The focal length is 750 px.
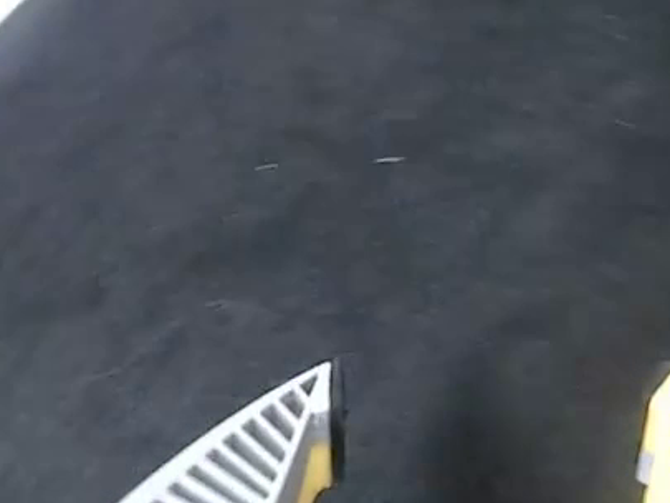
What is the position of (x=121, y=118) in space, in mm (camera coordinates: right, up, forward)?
(-49, 31, 177)

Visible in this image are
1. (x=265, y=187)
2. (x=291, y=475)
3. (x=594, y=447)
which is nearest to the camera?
(x=291, y=475)

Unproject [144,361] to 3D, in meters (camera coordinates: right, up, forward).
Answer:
(-0.040, -0.024, 0.163)

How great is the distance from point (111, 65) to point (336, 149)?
0.188ft

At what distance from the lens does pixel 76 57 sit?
18.2cm

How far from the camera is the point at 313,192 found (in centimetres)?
16.8

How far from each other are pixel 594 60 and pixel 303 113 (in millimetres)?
67

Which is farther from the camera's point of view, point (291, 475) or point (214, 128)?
point (214, 128)

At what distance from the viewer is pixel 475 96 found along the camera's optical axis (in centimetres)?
17.0

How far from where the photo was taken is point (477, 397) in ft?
0.503

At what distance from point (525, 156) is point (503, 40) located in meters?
0.029

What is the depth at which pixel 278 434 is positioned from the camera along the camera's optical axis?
109 millimetres

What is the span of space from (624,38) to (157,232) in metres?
0.114

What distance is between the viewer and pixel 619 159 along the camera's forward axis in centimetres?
16.3

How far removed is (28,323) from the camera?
167 millimetres

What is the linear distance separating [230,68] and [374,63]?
3.3 centimetres

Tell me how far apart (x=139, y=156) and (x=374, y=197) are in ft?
0.179

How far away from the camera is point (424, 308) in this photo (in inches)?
6.27

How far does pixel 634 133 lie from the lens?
0.537 feet

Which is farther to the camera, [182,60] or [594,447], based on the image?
[182,60]

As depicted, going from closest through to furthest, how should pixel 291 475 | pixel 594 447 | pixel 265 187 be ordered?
1. pixel 291 475
2. pixel 594 447
3. pixel 265 187

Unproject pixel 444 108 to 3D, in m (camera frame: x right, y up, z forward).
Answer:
(0.025, 0.032, 0.170)

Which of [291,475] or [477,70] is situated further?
[477,70]
